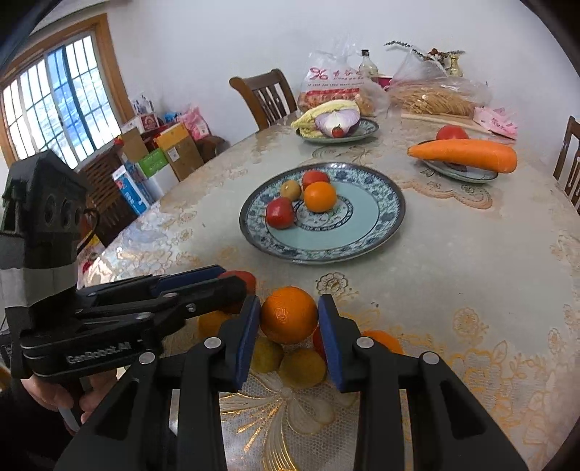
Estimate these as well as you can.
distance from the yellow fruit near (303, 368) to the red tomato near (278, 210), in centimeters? 14.5 cm
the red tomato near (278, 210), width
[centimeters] 2.7 cm
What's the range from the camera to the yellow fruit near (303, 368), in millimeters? 113 mm
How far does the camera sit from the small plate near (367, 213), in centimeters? 21.8 cm
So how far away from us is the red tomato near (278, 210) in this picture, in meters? 0.213 m
